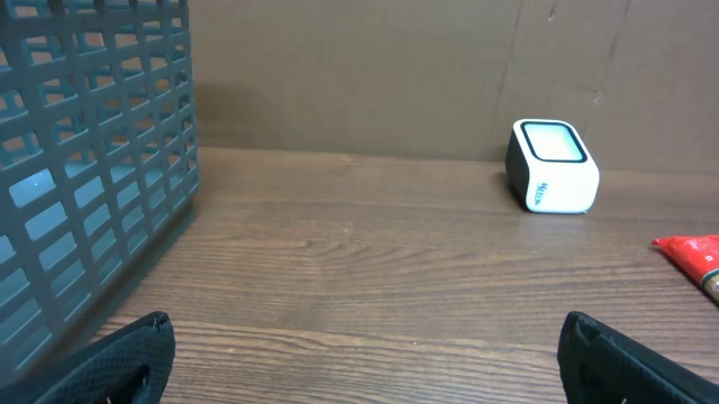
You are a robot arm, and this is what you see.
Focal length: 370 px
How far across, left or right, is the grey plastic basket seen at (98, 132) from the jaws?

182 mm left

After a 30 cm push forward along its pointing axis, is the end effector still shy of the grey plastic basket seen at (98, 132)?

no

